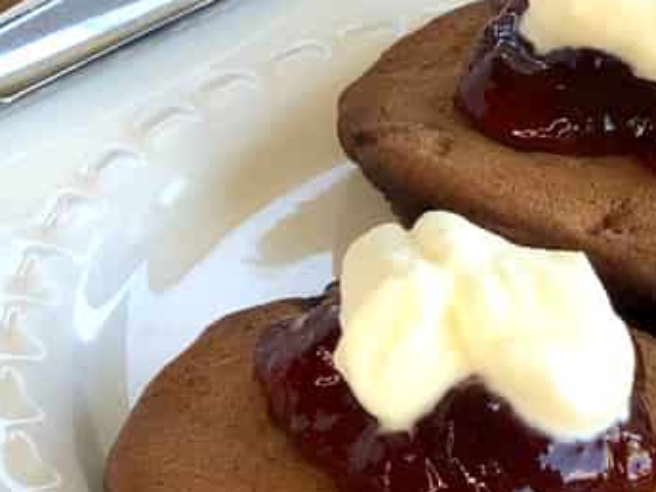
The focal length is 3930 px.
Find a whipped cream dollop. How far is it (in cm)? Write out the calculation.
Location: (481, 327)
Opposite edges: (344, 290), (632, 369)
Size in the image = sqrt((632 - 344)^2 + (369 - 290)^2) = 299 px
Actual size ≈ 3.3 cm
Distance from the camera = focal length * actual size / size in the image = 3930 * 3.3 / 299 = 43.4 cm
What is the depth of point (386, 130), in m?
0.482
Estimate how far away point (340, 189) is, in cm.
49.6
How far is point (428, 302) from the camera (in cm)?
43.9
